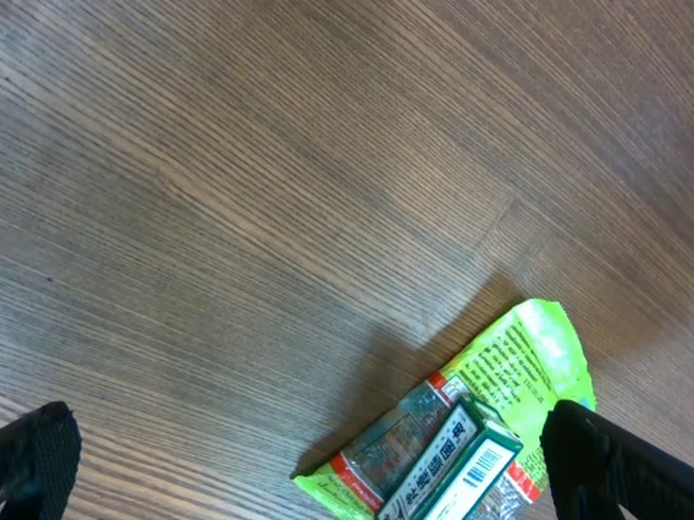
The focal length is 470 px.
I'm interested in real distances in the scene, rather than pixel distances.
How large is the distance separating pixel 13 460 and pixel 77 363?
15.9 cm

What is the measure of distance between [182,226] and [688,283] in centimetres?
33.7

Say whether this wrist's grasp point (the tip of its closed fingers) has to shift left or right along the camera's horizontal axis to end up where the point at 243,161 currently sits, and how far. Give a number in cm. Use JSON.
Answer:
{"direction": "left", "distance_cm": 4.0}

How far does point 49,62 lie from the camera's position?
178 mm

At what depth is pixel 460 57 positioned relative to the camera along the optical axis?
0.774ft

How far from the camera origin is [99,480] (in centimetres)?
23.1

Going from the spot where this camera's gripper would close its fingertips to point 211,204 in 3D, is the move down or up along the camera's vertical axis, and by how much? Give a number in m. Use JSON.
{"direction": "up", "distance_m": 0.060}

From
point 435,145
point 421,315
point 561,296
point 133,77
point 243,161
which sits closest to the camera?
point 133,77

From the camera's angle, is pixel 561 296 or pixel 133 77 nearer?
pixel 133 77

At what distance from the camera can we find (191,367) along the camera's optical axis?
0.232 m

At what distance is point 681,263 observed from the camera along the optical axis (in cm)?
33.0

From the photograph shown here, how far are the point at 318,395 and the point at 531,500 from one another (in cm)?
15.9

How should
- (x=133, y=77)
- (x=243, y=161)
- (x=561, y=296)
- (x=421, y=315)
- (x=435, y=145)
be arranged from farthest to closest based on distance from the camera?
(x=561, y=296)
(x=421, y=315)
(x=435, y=145)
(x=243, y=161)
(x=133, y=77)

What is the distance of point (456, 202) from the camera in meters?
0.258

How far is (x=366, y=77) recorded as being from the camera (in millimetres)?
222

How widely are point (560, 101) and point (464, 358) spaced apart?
153 mm

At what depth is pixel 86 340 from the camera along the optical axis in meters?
0.211

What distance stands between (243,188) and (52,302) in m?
0.100

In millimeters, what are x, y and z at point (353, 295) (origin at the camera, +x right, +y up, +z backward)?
(3, -19, -252)

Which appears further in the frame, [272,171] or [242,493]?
[242,493]

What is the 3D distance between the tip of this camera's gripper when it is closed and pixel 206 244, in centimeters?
14.3

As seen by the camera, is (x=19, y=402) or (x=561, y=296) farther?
(x=561, y=296)

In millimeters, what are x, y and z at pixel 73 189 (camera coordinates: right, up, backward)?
(-117, 30, -192)

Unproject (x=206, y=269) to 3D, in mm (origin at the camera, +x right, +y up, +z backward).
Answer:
(-68, -5, -221)

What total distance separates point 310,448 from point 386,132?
181 mm

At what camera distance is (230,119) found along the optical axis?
20.7cm

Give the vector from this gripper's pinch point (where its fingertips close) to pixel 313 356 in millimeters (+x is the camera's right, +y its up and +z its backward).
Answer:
(-11, -18, -159)
